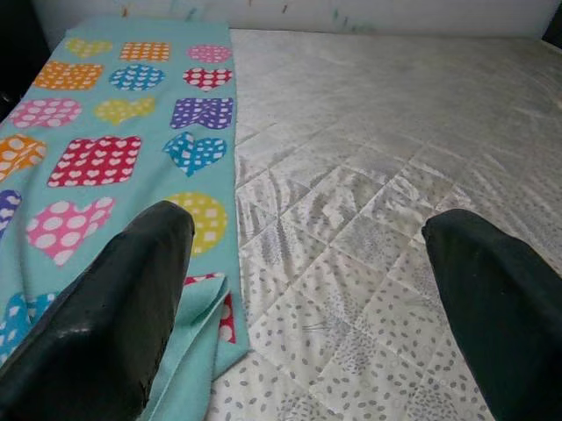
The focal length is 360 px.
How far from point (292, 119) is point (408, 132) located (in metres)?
0.271

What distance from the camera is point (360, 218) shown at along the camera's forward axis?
60.3 centimetres

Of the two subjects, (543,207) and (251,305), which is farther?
(543,207)

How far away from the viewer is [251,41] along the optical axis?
1140 millimetres

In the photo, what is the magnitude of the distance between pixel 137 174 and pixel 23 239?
0.643 ft

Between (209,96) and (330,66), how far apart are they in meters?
0.411

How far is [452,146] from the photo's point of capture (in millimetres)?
793

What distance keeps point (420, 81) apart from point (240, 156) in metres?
0.653

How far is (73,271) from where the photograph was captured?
46.6 centimetres

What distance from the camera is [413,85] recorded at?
1009 millimetres

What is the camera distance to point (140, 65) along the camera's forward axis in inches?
36.53

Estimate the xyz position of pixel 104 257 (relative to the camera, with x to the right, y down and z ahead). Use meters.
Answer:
(-0.034, 0.010, 0.067)

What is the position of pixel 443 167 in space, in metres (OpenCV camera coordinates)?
(0.333, -0.081, 0.728)

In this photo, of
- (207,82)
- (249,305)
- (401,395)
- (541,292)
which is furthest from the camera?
(207,82)

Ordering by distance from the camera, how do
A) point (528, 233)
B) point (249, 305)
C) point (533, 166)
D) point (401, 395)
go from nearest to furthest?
point (401, 395)
point (249, 305)
point (528, 233)
point (533, 166)

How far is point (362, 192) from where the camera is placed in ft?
2.136

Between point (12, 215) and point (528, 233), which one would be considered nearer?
point (12, 215)

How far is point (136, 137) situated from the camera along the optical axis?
70.1 cm

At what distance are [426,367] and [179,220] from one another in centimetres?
43.5

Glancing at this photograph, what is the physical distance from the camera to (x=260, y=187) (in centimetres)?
63.7

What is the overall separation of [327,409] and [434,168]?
0.522 m

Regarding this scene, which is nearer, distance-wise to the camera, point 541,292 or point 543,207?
point 541,292

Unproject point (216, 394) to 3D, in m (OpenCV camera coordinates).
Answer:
(-0.073, 0.204, 0.382)
